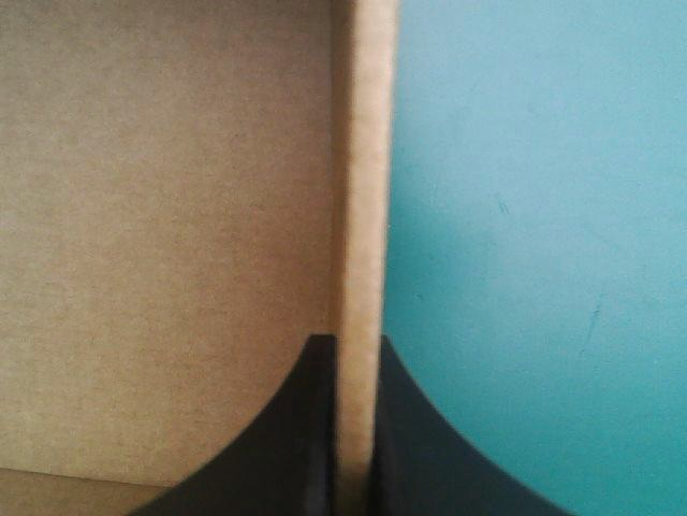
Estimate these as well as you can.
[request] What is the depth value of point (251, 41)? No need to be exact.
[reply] Looks like 0.15 m.
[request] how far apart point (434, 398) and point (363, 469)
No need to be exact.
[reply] It comes to 0.13 m.
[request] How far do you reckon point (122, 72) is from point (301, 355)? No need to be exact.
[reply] Around 0.10 m.
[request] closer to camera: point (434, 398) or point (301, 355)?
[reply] Looks like point (301, 355).
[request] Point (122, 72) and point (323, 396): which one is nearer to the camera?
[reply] Point (323, 396), I think.
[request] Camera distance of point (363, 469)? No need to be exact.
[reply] 0.08 m or so.
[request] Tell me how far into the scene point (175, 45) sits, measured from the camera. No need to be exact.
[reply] Estimated at 0.15 m.
